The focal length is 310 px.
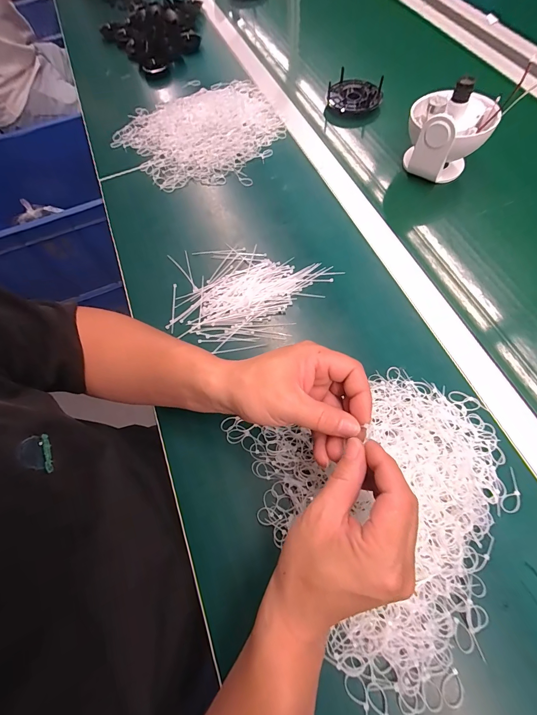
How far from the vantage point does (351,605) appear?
195mm

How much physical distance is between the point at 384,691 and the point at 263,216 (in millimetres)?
551

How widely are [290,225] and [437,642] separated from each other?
498mm

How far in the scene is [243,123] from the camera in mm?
563

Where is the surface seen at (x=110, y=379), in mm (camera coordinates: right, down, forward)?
(-157, 22, 315)

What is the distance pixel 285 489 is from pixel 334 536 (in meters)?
0.117

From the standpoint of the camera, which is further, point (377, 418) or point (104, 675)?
point (377, 418)

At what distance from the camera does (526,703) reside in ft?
0.822

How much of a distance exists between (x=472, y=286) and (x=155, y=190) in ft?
1.680

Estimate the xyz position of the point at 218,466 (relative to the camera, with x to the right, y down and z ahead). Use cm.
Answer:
(-5.5, 12.1, 34.9)

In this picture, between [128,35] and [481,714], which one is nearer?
[481,714]

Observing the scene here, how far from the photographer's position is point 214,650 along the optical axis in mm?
262

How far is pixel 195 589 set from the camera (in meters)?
0.295

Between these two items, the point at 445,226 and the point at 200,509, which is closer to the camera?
the point at 200,509

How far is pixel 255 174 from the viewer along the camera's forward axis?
52.6 cm

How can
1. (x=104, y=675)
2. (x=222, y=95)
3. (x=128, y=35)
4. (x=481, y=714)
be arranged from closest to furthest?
1. (x=104, y=675)
2. (x=481, y=714)
3. (x=222, y=95)
4. (x=128, y=35)

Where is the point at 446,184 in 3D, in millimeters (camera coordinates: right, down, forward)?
(283, -275, 496)

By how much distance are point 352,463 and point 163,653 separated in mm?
226

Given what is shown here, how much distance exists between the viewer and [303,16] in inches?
45.55

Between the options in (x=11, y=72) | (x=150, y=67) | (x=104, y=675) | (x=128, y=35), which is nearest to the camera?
(x=104, y=675)

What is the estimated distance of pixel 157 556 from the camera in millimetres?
294

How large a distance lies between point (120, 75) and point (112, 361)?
0.759 metres

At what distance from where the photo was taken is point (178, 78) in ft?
2.260
